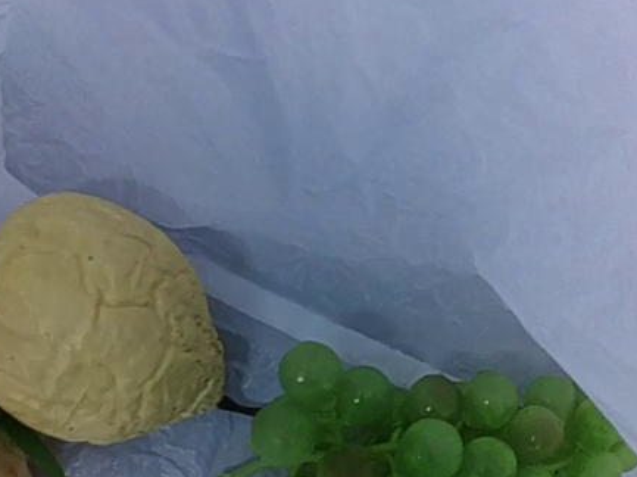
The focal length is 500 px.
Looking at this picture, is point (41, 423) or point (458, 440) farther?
point (458, 440)

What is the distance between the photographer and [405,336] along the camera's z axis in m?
0.18

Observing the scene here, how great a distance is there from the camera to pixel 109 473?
0.15 m

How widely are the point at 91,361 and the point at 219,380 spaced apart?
0.160ft

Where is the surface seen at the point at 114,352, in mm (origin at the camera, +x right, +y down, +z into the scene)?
(-50, 27, 113)

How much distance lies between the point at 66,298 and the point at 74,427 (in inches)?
1.32

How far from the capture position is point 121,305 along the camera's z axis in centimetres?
11.6

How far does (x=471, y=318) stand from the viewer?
0.592ft

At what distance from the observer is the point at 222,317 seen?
17.4 cm

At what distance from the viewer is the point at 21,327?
10.3cm

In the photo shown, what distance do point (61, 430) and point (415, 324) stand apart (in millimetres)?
125

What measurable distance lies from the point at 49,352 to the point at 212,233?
9.1 centimetres

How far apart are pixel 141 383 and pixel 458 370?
11.3 centimetres

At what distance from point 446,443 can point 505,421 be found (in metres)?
0.02

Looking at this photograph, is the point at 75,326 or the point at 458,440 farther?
the point at 458,440

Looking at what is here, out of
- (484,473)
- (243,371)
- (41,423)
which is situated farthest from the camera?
(243,371)

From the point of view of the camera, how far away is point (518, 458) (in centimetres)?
13.5

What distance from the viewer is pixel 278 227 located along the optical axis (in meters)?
0.19

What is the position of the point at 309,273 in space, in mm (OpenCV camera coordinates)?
(-3, 13, 185)

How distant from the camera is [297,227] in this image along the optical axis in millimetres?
186

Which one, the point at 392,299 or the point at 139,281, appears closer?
the point at 139,281

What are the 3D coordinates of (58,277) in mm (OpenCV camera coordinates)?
(-63, 9, 110)

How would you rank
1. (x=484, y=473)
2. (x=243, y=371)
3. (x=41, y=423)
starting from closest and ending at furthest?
(x=41, y=423)
(x=484, y=473)
(x=243, y=371)
